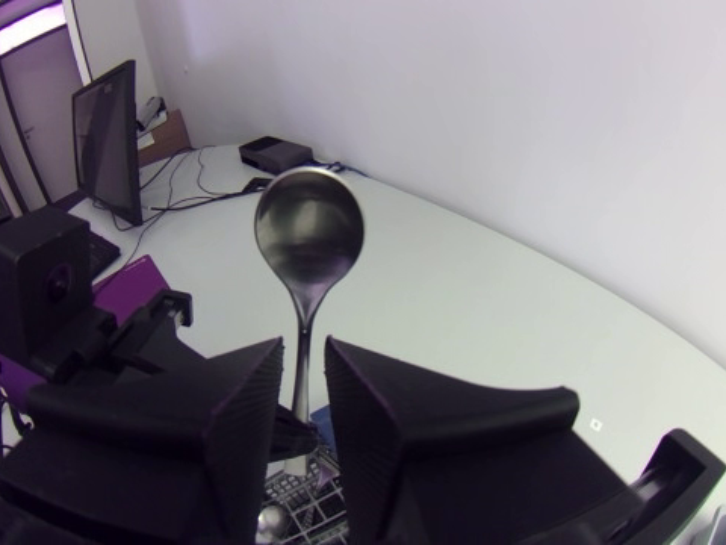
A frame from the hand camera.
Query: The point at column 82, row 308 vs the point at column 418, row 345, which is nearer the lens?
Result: the point at column 82, row 308
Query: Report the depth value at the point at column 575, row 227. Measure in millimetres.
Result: about 534 mm
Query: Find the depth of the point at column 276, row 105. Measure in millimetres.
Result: about 1000 mm
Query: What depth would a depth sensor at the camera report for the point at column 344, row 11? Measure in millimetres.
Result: about 609 mm
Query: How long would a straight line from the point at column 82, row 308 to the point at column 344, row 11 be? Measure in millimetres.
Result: about 784 mm
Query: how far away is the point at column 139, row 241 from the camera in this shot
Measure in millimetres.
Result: about 708 mm
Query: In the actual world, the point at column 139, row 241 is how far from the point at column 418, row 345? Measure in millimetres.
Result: about 684 mm
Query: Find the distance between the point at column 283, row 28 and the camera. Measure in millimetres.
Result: about 761 mm
